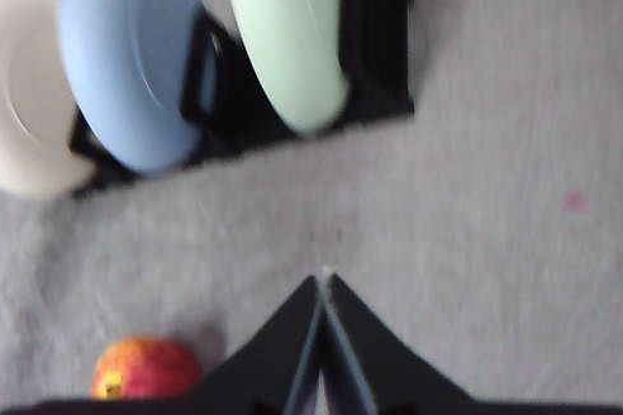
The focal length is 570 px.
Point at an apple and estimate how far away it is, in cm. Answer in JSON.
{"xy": [139, 367], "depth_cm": 39.8}
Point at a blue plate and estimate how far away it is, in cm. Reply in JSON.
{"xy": [131, 4], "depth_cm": 39.8}
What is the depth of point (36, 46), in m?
0.480
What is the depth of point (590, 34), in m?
0.357
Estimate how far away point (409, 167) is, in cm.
40.0
